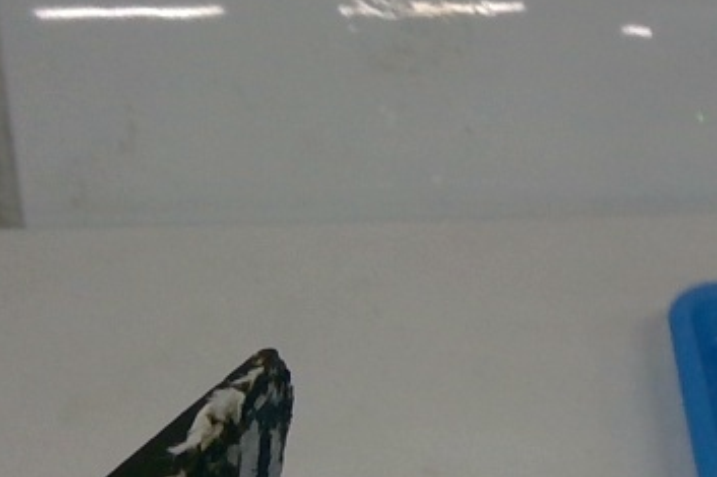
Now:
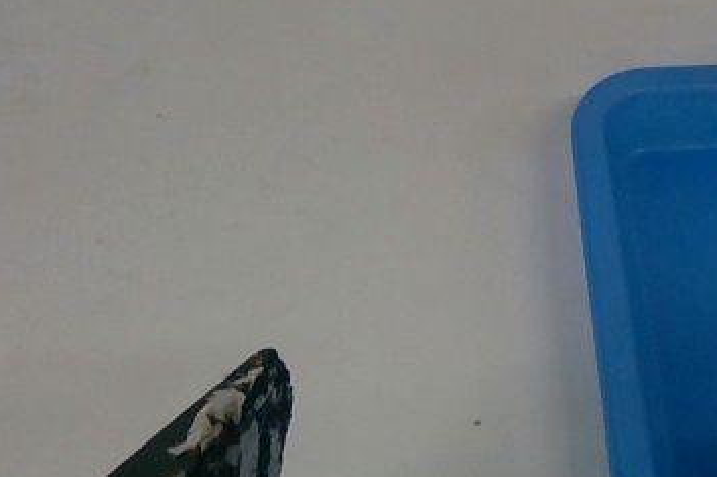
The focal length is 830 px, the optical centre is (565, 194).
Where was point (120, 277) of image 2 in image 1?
[352, 409]
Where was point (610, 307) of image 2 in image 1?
[702, 422]
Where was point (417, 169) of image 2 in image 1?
[557, 350]
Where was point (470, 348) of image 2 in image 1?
[599, 462]
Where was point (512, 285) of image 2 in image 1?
[629, 424]
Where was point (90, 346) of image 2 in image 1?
[332, 451]
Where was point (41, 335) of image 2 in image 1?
[299, 443]
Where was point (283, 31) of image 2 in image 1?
[459, 264]
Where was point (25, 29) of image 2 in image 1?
[283, 259]
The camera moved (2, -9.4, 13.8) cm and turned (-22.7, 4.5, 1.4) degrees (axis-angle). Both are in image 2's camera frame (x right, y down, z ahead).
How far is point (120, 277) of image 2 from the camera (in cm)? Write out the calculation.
In image 1: (352, 409)
Lens distortion: small
Corrected for the turn = (352, 409) rotated by (22.7, -4.5, -1.4) degrees = (287, 82)
Shift in y = 82 − 277 = -195 px
Pixels from centre = 82 − 194 = -112 px
Depth = (focal length × move down − pixels from centre × move ahead) ÷ shift = (830 × (-9.4) − (-112) × 13.8) ÷ (-195) = (-7802 − (-1545.6)) ÷ (-195) = -6256.4 ÷ (-195) = 32.1 cm
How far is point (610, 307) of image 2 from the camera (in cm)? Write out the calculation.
In image 1: (702, 422)
Lens distortion: small
Corrected for the turn = (702, 422) rotated by (22.7, -4.5, -1.4) degrees = (634, 84)
Shift in y = 84 − 307 = -223 px
Pixels from centre = 84 − 194 = -110 px
Depth = (focal length × move down − pixels from centre × move ahead) ÷ shift = (830 × (-9.4) − (-110) × 13.8) ÷ (-223) = (-7802 − (-1518)) ÷ (-223) = -6284 ÷ (-223) = 28.2 cm
